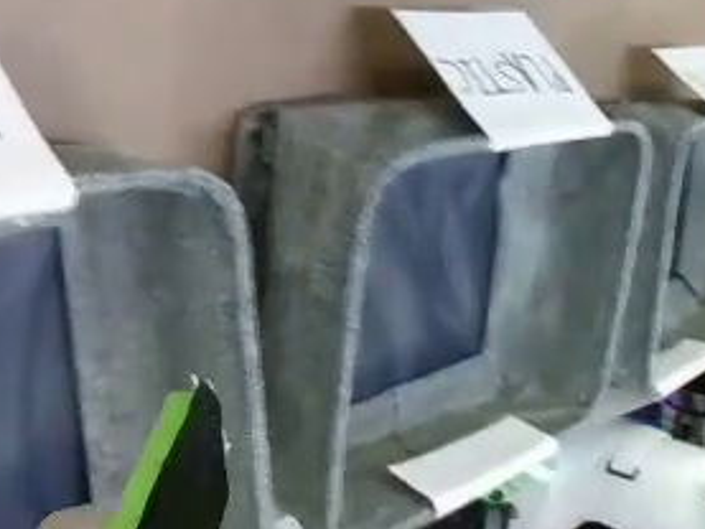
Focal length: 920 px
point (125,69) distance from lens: 41cm
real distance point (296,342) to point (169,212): 10cm
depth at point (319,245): 43cm
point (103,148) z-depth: 41cm
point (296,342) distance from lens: 44cm
